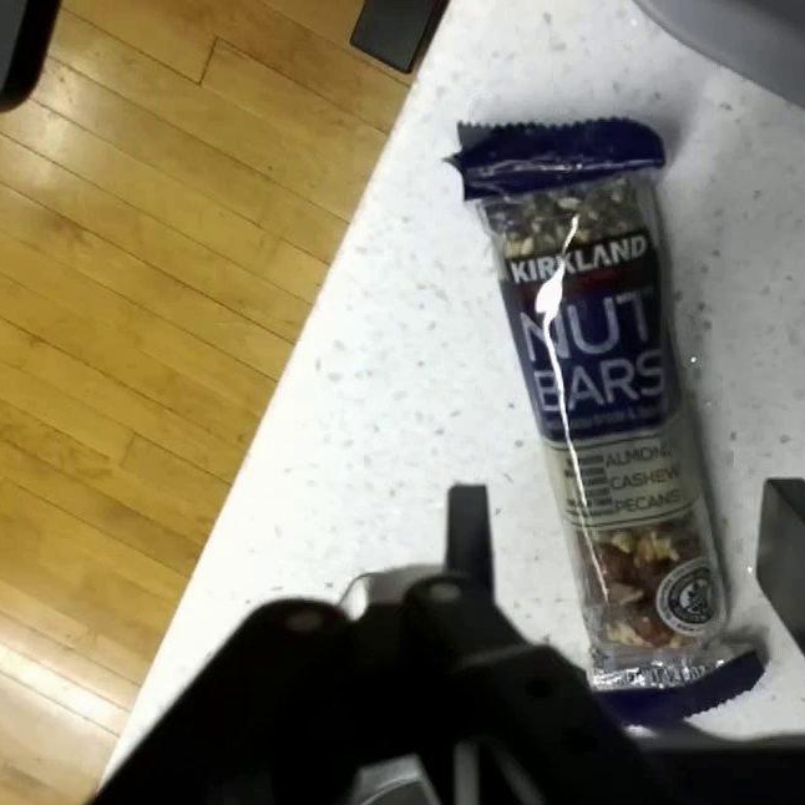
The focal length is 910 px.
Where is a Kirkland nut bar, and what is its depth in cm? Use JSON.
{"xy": [556, 178], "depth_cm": 19.9}
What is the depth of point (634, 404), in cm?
20.9
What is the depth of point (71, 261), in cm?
122.5
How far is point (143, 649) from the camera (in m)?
1.48
